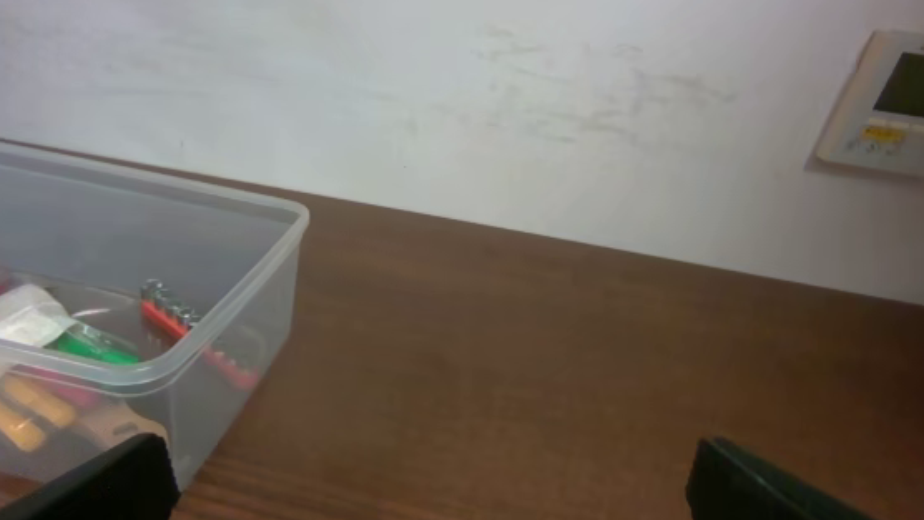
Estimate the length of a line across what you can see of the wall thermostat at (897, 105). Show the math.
Physical size ≈ 12.8 cm
Edges: (887, 171), (908, 34)
Apparent size = sqrt((908 - 887)^2 + (171 - 34)^2) = 139 px
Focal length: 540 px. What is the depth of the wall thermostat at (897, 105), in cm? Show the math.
Depth = focal length * physical size / apparent size = 540 * 12.8 / 139 = 49.7 cm
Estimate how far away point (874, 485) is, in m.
0.353
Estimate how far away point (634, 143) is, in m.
0.571
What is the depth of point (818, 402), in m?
0.424
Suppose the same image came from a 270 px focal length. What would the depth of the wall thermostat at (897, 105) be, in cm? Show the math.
Depth = focal length * physical size / apparent size = 270 * 12.8 / 139 = 24.9 cm
